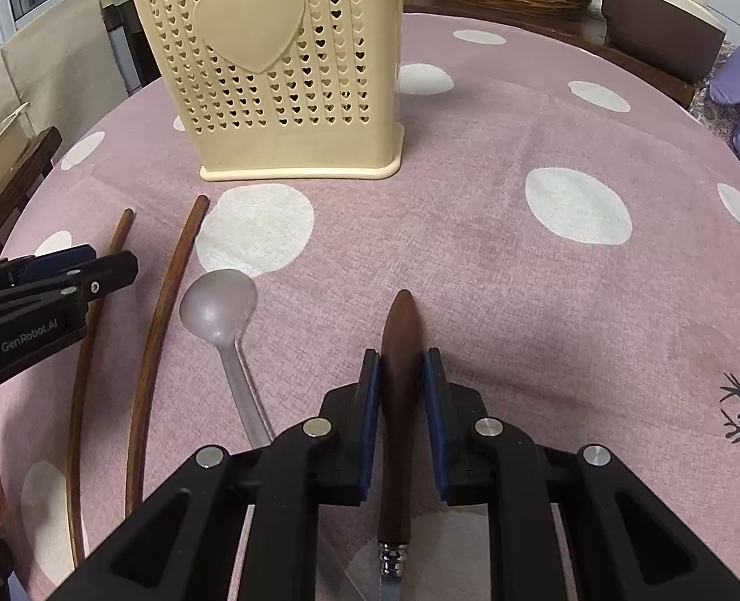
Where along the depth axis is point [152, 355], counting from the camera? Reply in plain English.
5.5 inches from the camera.
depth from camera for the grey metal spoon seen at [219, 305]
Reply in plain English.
Depth: 6.0 inches.
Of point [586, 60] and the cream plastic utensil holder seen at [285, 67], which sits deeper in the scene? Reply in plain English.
The farther one is point [586, 60].
